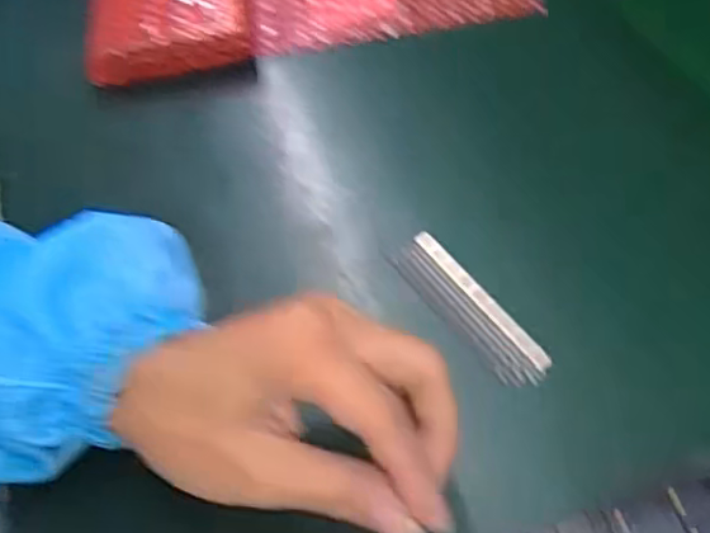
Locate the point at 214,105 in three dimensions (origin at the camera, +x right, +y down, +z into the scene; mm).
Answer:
(-115, -133, 661)

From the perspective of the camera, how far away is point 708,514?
27.1cm

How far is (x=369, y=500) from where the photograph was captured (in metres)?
0.252

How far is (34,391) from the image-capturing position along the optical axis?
0.884ft

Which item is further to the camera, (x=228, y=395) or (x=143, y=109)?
(x=143, y=109)

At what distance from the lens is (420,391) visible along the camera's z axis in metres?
0.269

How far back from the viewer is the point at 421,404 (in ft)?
0.882

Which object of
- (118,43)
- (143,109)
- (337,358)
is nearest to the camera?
(337,358)

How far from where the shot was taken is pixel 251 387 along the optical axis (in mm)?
256

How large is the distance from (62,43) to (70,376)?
43.9 cm

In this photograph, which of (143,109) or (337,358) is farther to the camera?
(143,109)

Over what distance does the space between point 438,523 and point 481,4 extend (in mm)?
335

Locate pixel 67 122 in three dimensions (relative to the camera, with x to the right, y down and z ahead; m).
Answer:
(-0.239, -0.120, 0.674)

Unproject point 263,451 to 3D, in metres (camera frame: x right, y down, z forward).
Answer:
(-0.029, 0.059, 0.256)

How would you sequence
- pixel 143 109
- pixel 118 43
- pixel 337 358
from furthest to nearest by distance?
pixel 143 109, pixel 118 43, pixel 337 358

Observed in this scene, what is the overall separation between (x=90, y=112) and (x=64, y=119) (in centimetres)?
2.4

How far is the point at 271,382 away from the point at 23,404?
0.085 metres

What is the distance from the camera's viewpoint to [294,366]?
25.5 centimetres

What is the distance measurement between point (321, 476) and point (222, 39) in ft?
0.931

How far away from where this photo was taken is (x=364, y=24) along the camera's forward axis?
0.470 m

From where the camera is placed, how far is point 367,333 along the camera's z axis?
0.885ft

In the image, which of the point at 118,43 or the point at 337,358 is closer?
the point at 337,358
